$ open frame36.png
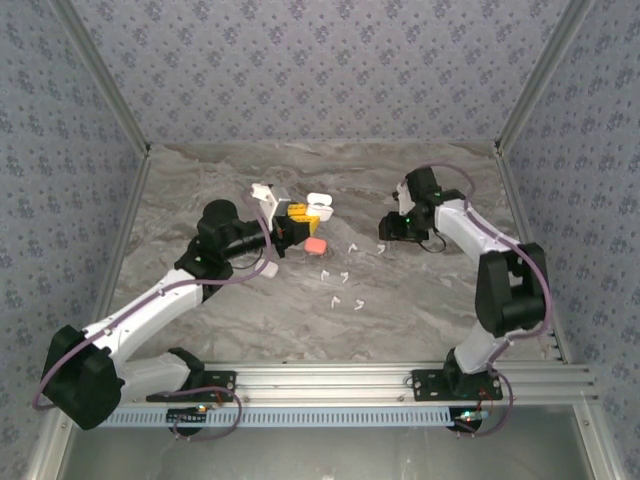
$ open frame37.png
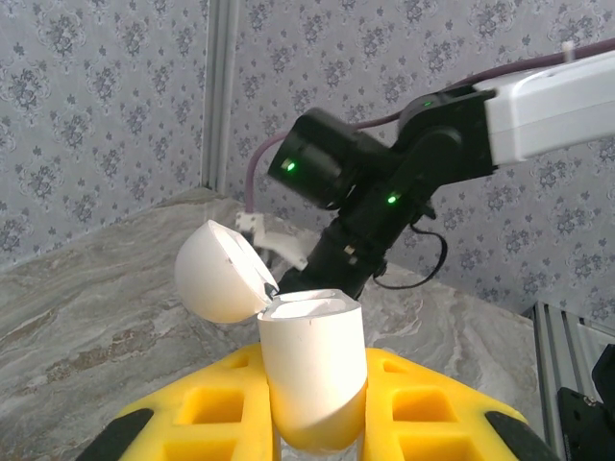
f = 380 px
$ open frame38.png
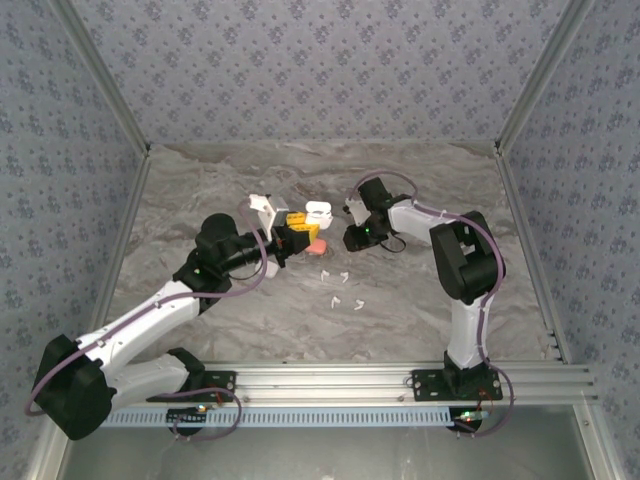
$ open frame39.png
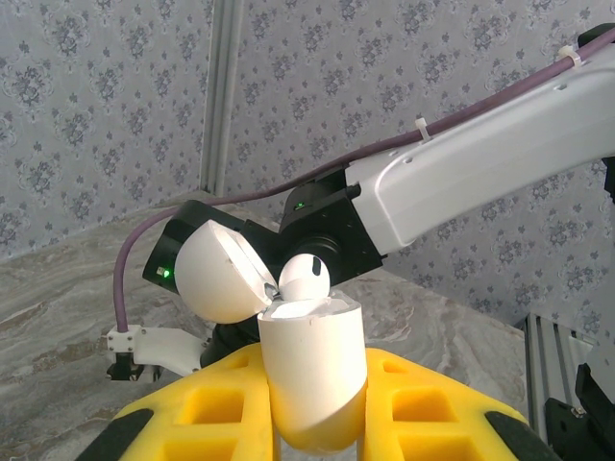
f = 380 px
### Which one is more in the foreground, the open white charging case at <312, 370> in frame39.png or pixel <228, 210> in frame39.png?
the open white charging case at <312, 370> in frame39.png

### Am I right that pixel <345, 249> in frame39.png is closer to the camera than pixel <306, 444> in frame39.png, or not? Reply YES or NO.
NO

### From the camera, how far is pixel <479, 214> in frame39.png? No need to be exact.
0.67 m

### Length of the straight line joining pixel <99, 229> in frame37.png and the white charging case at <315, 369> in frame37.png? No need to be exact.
0.70 m

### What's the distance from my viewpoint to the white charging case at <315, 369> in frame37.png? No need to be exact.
0.07 m

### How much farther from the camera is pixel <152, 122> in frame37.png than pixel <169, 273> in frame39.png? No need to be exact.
0.42 m

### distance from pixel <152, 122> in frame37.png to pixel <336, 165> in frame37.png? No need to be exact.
0.52 m

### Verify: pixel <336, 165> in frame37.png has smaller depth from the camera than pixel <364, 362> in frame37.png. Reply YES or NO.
NO

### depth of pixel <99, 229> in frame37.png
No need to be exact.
0.66 m

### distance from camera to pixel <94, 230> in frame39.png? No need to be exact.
0.63 m

